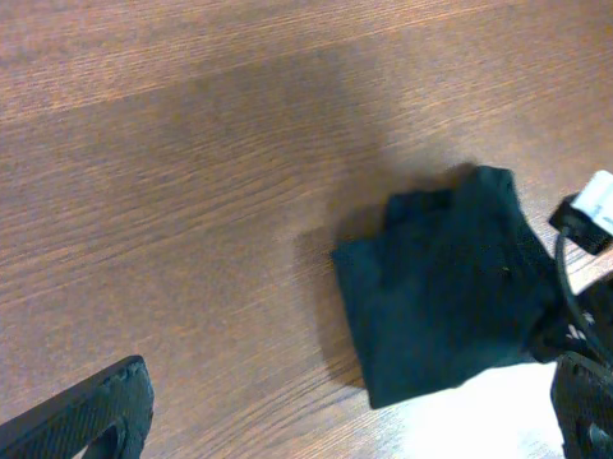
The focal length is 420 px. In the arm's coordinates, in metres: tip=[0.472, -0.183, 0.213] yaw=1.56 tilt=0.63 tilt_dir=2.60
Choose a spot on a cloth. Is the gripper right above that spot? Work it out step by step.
Cloth: at (448, 281)
Spot straight below the gripper: (247, 297)
Offset right in the image ~ 0.159 m
Offset up in the image ~ 0.012 m
Image right, in the arm's axes = (cos(yaw), sin(yaw)) = (cos(1.56), sin(1.56)) = (0.011, 1.000)
Image up, in the arm's axes = (-sin(yaw), cos(yaw)) = (-1.000, 0.011)
Move = offset right * image right + offset up * image up = 0.159 * (0.011, 1.000) + 0.012 * (-1.000, 0.011) = (-0.010, 0.159) m
New position = tip + move = (0.472, -0.183) + (-0.010, 0.159) = (0.462, -0.024) m
Length of the move = sqrt((-0.010)**2 + 0.159**2) = 0.159 m
Lined up (within 0.02 m)? 0.159 >= 0.02, so no
